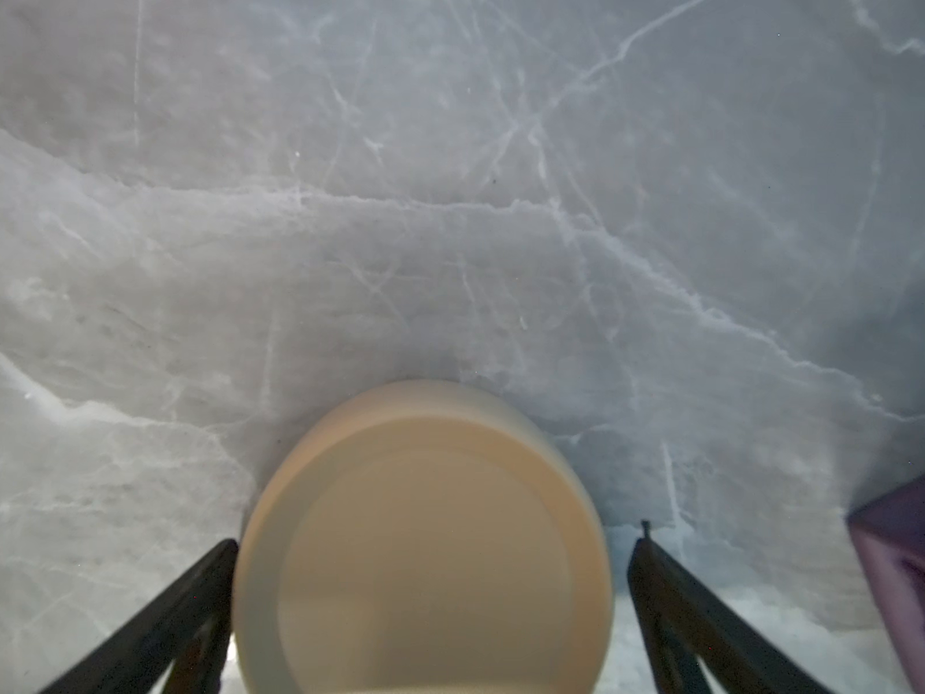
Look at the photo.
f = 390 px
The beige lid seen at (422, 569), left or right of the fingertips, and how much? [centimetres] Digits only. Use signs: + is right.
-0.3
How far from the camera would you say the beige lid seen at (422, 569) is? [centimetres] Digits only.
8.0
